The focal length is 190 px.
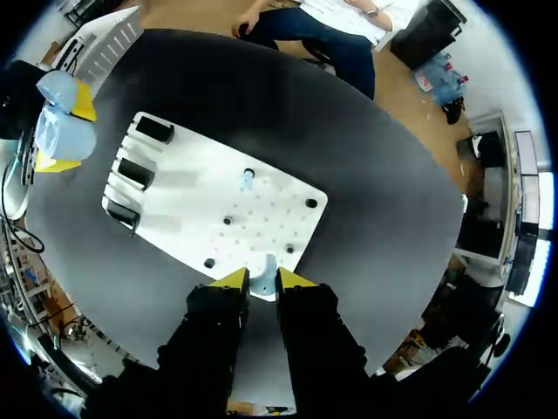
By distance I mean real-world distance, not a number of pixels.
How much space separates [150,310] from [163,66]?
39.9 cm

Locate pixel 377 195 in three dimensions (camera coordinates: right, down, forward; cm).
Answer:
(15.7, -1.2, 23.6)

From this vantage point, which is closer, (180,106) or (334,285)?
(180,106)

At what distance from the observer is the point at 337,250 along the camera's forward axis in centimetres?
23.3

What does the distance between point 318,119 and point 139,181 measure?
0.802ft

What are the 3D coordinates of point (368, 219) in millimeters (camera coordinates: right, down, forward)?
(141, 23, 236)

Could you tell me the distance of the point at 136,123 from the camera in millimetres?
198

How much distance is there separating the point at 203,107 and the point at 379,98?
135.9 cm

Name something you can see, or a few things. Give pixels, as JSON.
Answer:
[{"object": "small pale earbud", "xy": [259, 278]}]

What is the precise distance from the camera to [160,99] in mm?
207

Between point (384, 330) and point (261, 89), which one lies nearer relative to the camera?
point (261, 89)

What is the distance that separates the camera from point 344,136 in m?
0.229

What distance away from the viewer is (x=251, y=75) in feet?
0.709

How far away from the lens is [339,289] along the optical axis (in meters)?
0.236

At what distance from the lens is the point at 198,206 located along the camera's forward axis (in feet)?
0.690

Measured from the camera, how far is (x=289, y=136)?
0.732ft

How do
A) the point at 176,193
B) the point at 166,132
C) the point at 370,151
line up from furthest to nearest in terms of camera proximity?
the point at 370,151 > the point at 176,193 > the point at 166,132

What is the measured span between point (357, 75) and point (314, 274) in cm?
72.6
